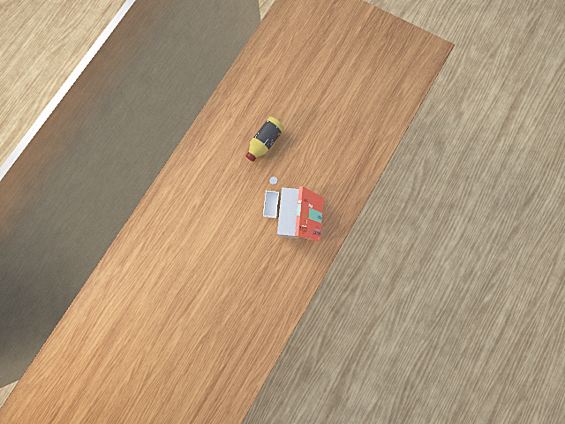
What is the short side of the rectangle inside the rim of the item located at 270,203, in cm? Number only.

3.5

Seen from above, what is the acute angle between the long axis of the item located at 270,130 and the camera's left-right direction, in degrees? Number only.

54

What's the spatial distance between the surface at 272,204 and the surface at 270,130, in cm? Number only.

21.7

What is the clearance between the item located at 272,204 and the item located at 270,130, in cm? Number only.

9.4

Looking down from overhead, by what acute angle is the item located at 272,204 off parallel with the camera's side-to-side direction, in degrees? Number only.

84

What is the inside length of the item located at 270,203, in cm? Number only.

7.3

